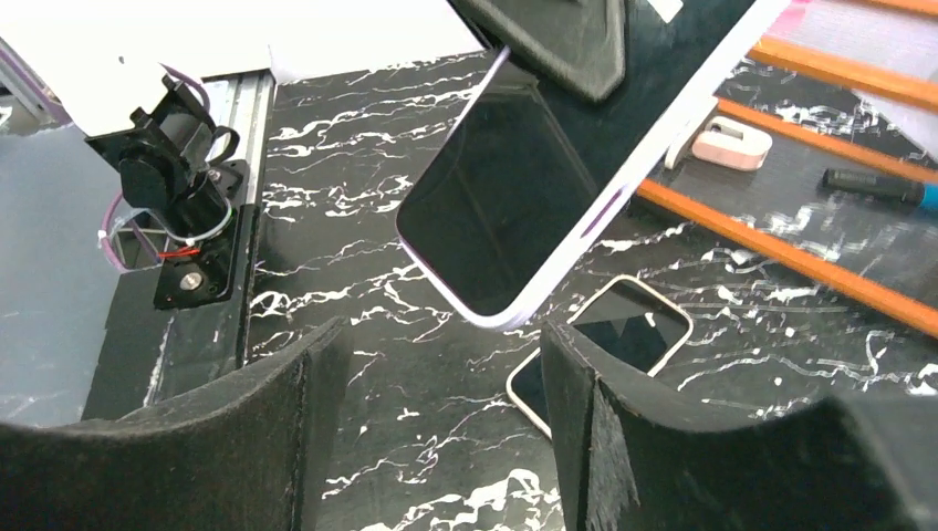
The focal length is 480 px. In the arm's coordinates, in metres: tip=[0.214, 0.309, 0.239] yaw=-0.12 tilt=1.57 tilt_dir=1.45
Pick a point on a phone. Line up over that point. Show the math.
Phone: at (539, 168)
Going straight down, the gripper lands at: (478, 508)
Offset right in the picture: about 0.033 m
Offset up in the picture: about 0.046 m
Picture right, in the arm's axes = (cos(yaw), sin(yaw)) = (cos(-0.12), sin(-0.12)) = (0.993, -0.120)
Picture up, in the arm's axes = (-sin(yaw), cos(yaw)) = (0.120, 0.993)
Move = offset right * picture right + offset up * picture up = 0.033 * (0.993, -0.120) + 0.046 * (0.120, 0.993) = (0.038, 0.042) m
Goal = tip + move = (0.214, 0.309) + (0.038, 0.042) = (0.252, 0.351) m
Distance to move = sqrt(0.038^2 + 0.042^2) = 0.057 m
Lined up before the move (within 0.02 m)? 0.057 >= 0.02, so no
